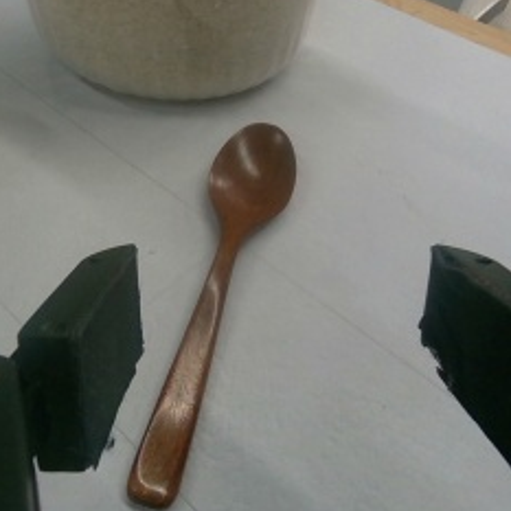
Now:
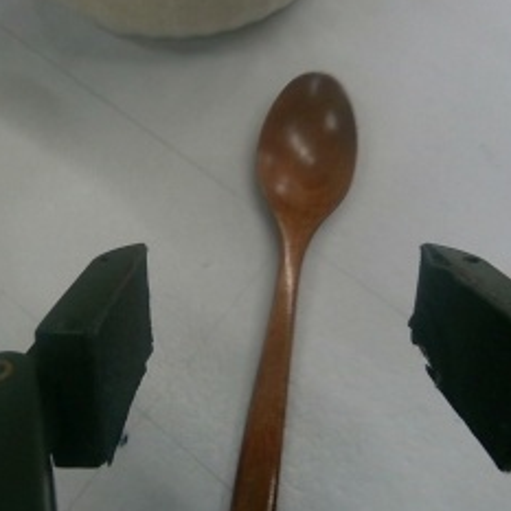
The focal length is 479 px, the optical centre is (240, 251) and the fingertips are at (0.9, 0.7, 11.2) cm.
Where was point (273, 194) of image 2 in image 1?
[219, 204]
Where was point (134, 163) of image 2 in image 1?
[104, 175]
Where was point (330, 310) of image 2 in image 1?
[260, 300]
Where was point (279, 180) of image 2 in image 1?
[226, 196]
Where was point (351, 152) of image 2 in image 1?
[291, 183]
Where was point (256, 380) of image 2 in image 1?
[179, 349]
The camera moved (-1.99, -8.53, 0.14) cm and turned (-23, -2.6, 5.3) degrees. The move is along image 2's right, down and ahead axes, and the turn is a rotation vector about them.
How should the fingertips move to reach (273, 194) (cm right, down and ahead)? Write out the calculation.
Match in image 1: (219, 204)
Lens distortion: small
With the camera's turn undone = (219, 204) rotated by (23, 2.6, -5.3) degrees = (225, -8)
Disparity in y = -8 - 194 = -202 px
Pixels from centre = -8 - 251 = -259 px
Depth = (focal length * move down - pixels from centre * move ahead) / disparity = (479 * (-8.53) - (-259) * 0.14) / (-202) = (-4085.87 - (-36.26)) / (-202) = -4049.61 / (-202) = 20.0 cm
Right of the camera = (x - centre x) * depth / focal length = (273 - 240) * 20.0 / 479 = 1.4 cm
Down from the camera = (y - centre y) * depth / focal length = (194 - 251) * 20.0 / 479 = -2.4 cm
Offset = (right, down, depth) - fingertips = (1.4, -2.4, 20.0) - (0.9, 0.7, 11.2) = (0.5, -3.1, 8.8) cm
Between the fingers? no
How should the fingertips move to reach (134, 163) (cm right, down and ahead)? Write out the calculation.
Match in image 1: (104, 175)
Lens distortion: small
With the camera's turn undone = (104, 175) rotated by (23, 2.6, -5.3) degrees = (91, -30)
Disparity in y = -30 - 163 = -193 px
Pixels from centre = -30 - 251 = -281 px
Depth = (focal length * move down - pixels from centre * move ahead) / disparity = (479 * (-8.53) - (-281) * 0.14) / (-193) = (-4085.87 - (-39.34)) / (-193) = -4046.53 / (-193) = 21.0 cm
Right of the camera = (x - centre x) * depth / focal length = (134 - 240) * 21.0 / 479 = -4.6 cm
Down from the camera = (y - centre y) * depth / focal length = (163 - 251) * 21.0 / 479 = -3.9 cm
Offset = (right, down, depth) - fingertips = (-4.6, -3.9, 21.0) - (0.9, 0.7, 11.2) = (-5.5, -4.6, 9.8) cm
Between the fingers? no
